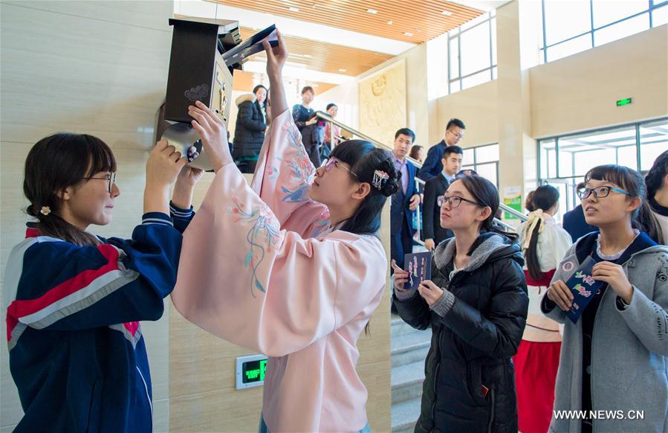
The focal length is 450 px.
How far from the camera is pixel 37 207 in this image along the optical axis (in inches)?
42.9

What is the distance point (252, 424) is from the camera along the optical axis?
2127mm

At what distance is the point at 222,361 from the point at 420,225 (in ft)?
12.9

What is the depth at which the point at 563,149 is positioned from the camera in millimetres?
10016

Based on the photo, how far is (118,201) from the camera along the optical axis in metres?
1.82

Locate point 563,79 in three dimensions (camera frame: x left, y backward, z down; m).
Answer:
(-4.96, -9.70, -2.96)

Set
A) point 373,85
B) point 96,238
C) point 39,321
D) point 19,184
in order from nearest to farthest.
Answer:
point 39,321
point 96,238
point 19,184
point 373,85

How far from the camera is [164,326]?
1.92m

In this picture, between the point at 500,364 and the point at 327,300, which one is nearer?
the point at 327,300

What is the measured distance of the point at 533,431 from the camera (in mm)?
3170

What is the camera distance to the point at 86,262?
0.99 metres

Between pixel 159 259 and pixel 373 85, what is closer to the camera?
pixel 159 259

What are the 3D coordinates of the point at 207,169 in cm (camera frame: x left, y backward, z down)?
(37, -131, -14)

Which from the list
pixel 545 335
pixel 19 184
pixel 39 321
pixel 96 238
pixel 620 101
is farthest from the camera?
pixel 620 101

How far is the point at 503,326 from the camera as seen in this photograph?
1699 millimetres

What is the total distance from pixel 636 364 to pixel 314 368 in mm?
1304

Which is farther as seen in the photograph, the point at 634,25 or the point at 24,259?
the point at 634,25

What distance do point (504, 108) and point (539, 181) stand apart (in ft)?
6.31

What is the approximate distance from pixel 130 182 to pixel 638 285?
206cm

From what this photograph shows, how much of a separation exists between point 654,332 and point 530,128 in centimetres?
973

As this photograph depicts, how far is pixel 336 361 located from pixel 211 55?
848 millimetres

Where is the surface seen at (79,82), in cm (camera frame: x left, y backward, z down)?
(100, -176, -53)

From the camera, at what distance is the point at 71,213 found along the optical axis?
1117 mm
